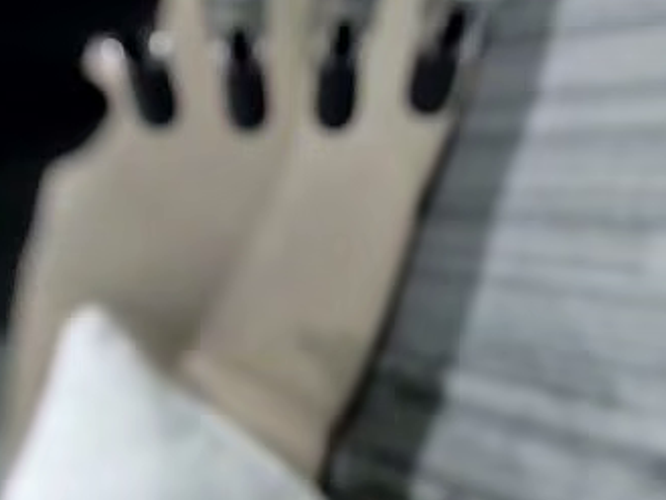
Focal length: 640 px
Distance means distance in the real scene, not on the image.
1. Kindly provide the distance between point x=511, y=243 and point x=620, y=456.
0.172 meters
2. Kindly provide the distance between point x=590, y=381 and point x=446, y=19.
0.371 meters
3. Kindly provide the distance between point x=543, y=138 and point x=432, y=369.
0.212 meters
4. Camera-to-point x=426, y=250 range?
0.559 meters
5. Determine the additional camera distance of point x=511, y=243 over point x=590, y=381.
0.080 meters
